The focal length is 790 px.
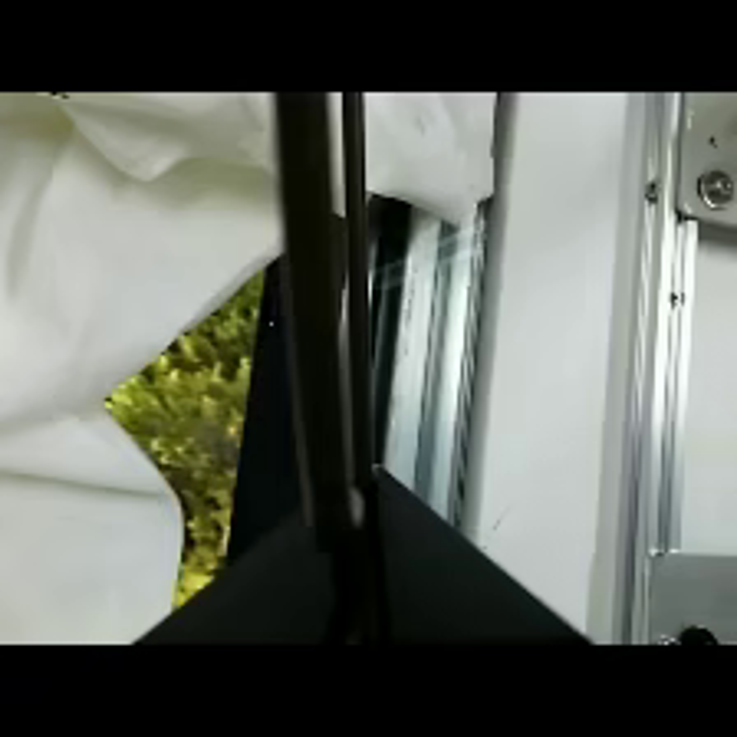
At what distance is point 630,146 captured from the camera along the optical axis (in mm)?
383

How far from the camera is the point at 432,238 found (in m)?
0.348

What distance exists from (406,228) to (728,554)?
0.724 feet

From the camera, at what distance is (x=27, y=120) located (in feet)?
0.954

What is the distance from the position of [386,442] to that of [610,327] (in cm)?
12.4

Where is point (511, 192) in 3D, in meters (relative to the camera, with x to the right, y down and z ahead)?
(0.077, -0.086, 0.360)

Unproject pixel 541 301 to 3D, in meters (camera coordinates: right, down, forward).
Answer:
(0.090, -0.037, 0.360)

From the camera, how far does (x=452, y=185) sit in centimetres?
34.4

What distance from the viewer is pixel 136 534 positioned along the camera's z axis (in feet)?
0.976

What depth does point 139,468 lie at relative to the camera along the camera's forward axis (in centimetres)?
29.9

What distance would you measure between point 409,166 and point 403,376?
0.288ft

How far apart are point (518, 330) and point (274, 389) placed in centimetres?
11.4

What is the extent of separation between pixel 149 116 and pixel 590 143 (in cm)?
20.9

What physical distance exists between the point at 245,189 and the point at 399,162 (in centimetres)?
6.4

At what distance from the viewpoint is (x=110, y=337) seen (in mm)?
296

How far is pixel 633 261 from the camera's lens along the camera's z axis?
37.8cm

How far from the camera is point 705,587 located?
36.2 centimetres

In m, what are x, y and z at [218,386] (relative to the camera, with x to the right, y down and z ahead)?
(-0.050, 0.002, 0.317)
